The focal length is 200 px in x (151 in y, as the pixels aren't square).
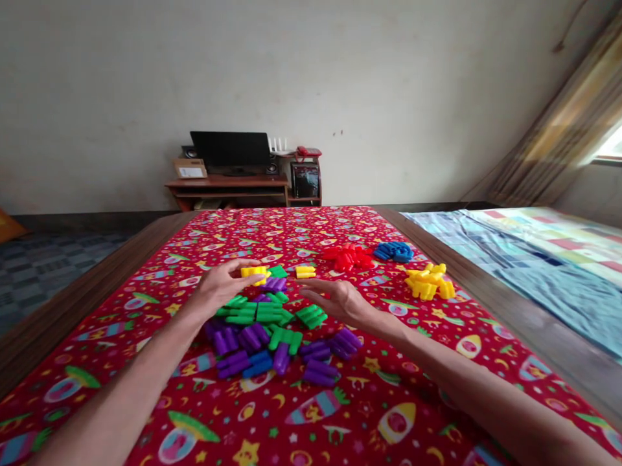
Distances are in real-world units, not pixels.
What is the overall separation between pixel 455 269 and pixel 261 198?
5.610 ft

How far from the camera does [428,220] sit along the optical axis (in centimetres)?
136.1

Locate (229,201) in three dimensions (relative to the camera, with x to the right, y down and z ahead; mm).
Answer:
(-721, -369, 1856)

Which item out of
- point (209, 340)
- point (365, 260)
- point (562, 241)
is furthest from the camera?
point (562, 241)

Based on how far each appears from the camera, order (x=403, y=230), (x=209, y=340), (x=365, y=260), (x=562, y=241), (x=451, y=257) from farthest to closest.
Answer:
(x=562, y=241)
(x=403, y=230)
(x=451, y=257)
(x=365, y=260)
(x=209, y=340)

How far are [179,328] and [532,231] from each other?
188.8 cm

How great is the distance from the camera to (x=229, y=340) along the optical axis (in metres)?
0.294

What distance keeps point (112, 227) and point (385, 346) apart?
261.4 cm

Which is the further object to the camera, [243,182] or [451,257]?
[243,182]

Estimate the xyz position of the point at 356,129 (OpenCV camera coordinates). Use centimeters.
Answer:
(37.7, -111.8, 170.0)

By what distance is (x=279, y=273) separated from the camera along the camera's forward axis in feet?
1.444

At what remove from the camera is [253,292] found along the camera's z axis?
39.9cm

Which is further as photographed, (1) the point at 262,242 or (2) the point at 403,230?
(2) the point at 403,230

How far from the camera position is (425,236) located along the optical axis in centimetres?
64.2

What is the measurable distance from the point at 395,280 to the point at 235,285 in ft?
1.079

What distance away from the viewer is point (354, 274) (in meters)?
0.455

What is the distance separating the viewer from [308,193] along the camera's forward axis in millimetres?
2461

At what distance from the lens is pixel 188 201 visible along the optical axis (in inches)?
64.02

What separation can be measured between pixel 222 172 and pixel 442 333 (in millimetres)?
1885

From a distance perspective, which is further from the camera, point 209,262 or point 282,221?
point 282,221

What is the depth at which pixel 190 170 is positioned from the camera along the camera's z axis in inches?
56.74

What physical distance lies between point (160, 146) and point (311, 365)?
1929 millimetres

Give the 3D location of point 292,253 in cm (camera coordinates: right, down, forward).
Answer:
(-4.7, 7.2, 53.3)
